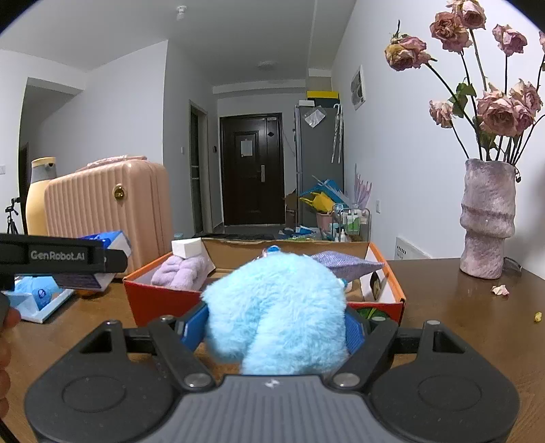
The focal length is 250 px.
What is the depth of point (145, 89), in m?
2.17
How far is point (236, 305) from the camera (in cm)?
12.0
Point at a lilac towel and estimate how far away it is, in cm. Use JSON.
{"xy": [181, 274], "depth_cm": 29.1}
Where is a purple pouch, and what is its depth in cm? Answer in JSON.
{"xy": [344, 262], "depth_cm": 26.3}
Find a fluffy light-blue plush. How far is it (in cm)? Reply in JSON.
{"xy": [278, 310], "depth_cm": 11.6}
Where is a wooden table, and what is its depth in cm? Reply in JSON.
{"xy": [460, 324], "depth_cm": 26.3}
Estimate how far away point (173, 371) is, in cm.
5.8
